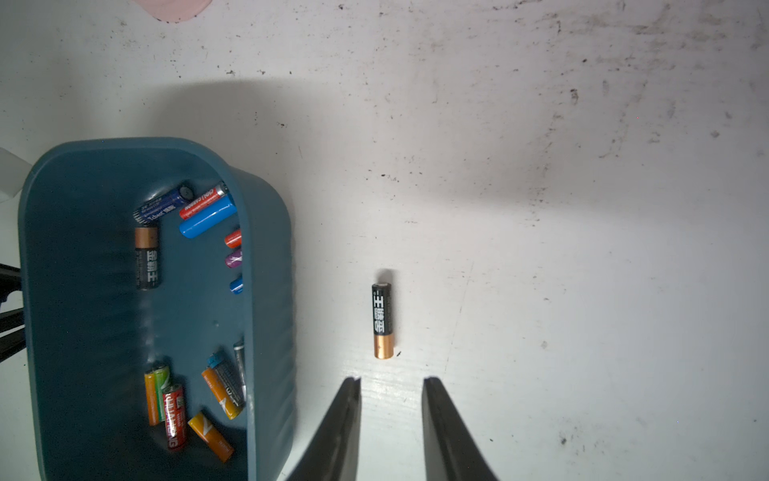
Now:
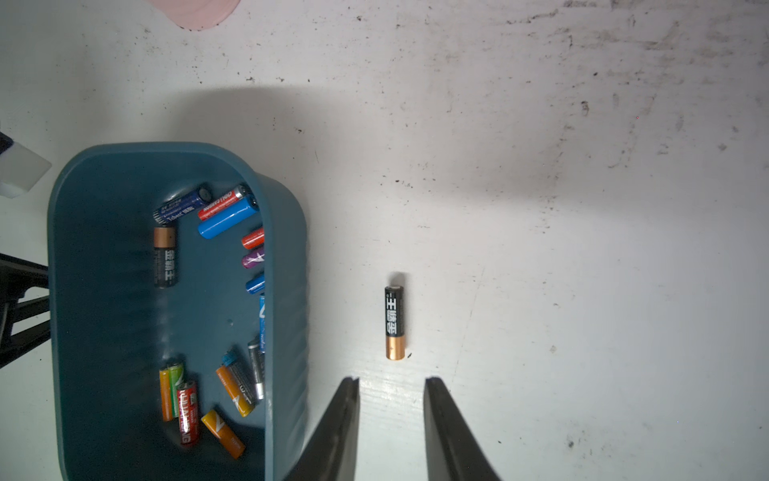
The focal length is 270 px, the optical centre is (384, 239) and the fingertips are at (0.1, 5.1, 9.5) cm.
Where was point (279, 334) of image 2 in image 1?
[261, 335]
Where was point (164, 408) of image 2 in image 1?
[149, 412]
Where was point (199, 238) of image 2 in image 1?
[181, 238]
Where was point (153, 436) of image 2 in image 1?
[139, 441]
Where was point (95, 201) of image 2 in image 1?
[69, 201]
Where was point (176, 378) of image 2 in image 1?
[162, 381]
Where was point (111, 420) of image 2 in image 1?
[94, 426]
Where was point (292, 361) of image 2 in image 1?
[276, 362]
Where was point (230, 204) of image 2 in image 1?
[211, 202]
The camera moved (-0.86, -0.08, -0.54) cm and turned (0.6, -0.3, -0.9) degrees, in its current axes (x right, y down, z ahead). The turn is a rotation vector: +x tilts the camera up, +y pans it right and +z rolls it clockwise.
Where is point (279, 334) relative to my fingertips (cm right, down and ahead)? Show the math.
In image 1: (261, 335)
Lens distortion: small
Without the rotation = (261, 335) rotated by (-0.6, 0.3, 0.9) degrees = (261, 336)
Parallax in x = 261 - 279 = -18 px
Pixels from centre = 261 - 384 = -123 px
Depth = (focal length × move right - pixels from centre × move ahead) / parallax = (270 × (-0.86) - (-123) × (-0.54)) / (-18) = (-232.2 - 66.42) / (-18) = -298.62 / (-18) = 16.6 cm
Right of the camera ≈ -6.5 cm
Down from the camera ≈ 5.5 cm
Offset = (right, down, depth) - fingertips = (-6.5, 5.5, 16.6) - (0.1, 5.1, 9.5) = (-6.6, 0.4, 7.1) cm
Between the fingers? no
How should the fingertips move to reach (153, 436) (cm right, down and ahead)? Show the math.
In image 1: (139, 441)
Lens distortion: small
Without the rotation = (139, 441) rotated by (-0.6, 0.3, 0.9) degrees = (136, 441)
Parallax in x = 136 - 153 = -17 px
Pixels from centre = 136 - 384 = -248 px
Depth = (focal length × move right - pixels from centre × move ahead) / parallax = (270 × (-0.86) - (-248) × (-0.54)) / (-17) = (-232.2 - 133.92) / (-17) = -366.12 / (-17) = 21.5 cm
Right of the camera ≈ -18.5 cm
Down from the camera ≈ 14.7 cm
Offset = (right, down, depth) - fingertips = (-18.5, 14.7, 21.5) - (0.1, 5.1, 9.5) = (-18.6, 9.6, 12.0) cm
Between the fingers? no
